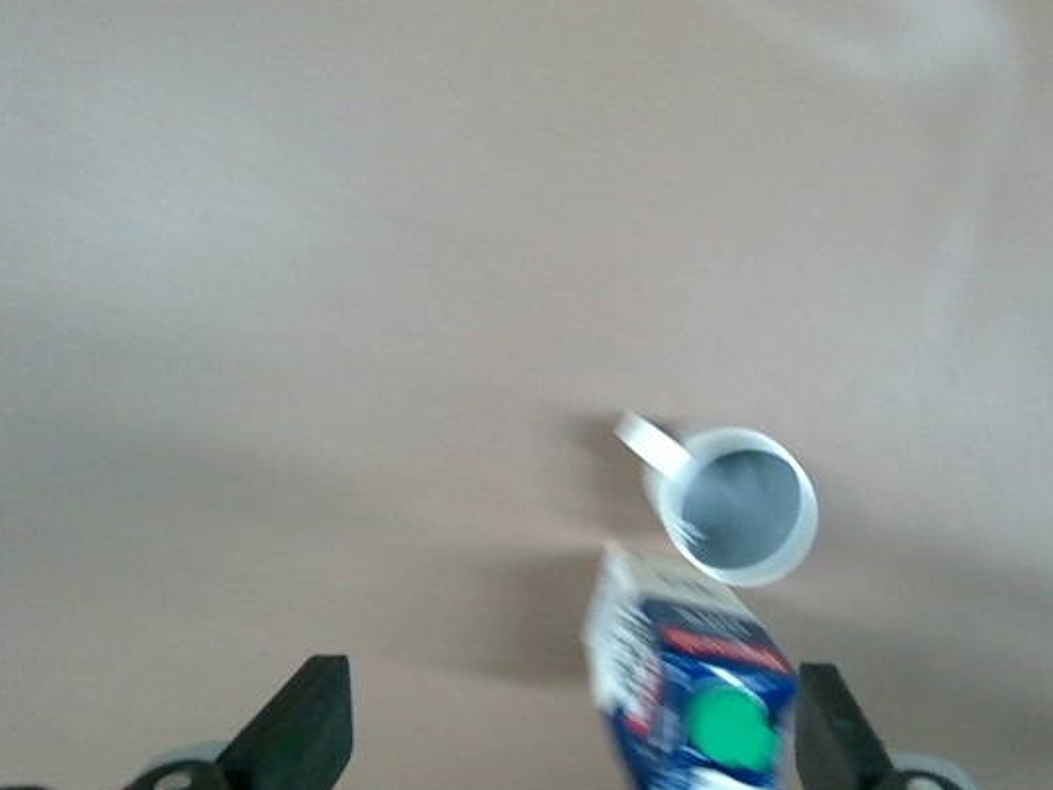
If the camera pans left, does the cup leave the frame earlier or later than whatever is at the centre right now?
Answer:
earlier
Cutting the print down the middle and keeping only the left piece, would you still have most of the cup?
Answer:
no
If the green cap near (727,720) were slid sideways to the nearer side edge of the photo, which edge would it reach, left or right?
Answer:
right
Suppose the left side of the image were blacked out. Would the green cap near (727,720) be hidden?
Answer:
no
